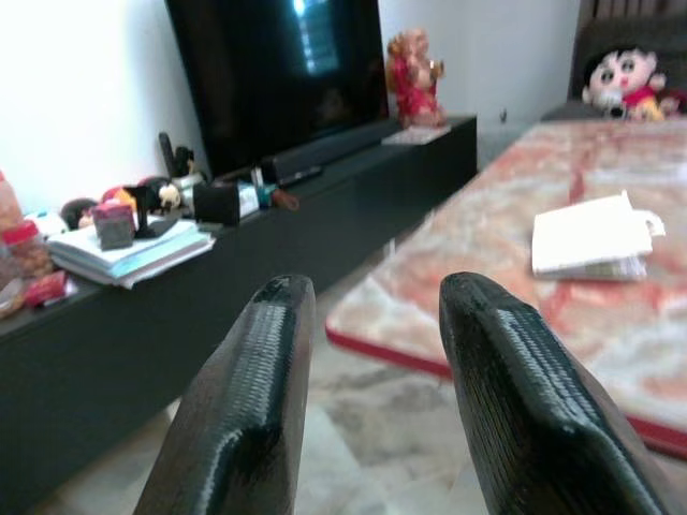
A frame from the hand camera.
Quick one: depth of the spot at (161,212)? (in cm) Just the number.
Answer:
123
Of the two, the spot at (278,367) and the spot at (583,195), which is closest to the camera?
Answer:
spot at (278,367)
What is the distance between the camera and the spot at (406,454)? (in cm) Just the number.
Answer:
109
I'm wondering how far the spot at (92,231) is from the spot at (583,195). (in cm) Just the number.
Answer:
101
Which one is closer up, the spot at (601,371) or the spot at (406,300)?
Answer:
spot at (601,371)
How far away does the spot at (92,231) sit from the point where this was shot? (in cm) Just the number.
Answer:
102
